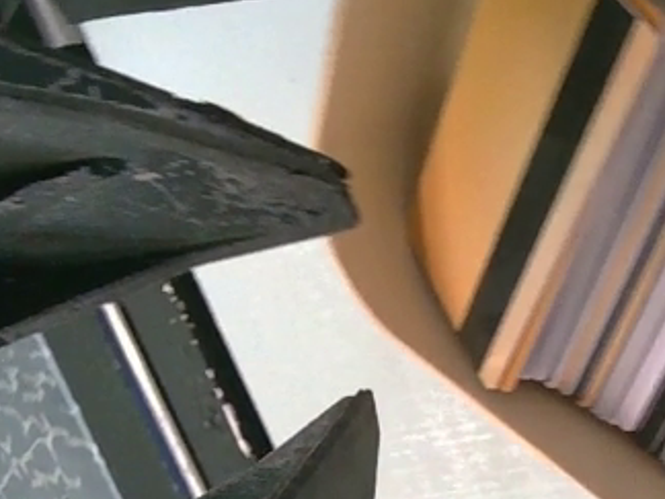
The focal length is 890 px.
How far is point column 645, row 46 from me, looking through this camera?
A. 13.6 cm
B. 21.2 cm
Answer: A. 13.6 cm
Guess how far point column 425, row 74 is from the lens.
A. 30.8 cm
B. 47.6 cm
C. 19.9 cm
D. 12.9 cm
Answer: C. 19.9 cm
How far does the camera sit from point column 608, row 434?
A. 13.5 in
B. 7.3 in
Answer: B. 7.3 in
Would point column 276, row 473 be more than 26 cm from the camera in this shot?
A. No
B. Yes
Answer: A. No
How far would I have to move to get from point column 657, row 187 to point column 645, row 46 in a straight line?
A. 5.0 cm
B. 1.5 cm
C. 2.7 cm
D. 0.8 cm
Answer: C. 2.7 cm
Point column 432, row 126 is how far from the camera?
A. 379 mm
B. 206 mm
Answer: B. 206 mm
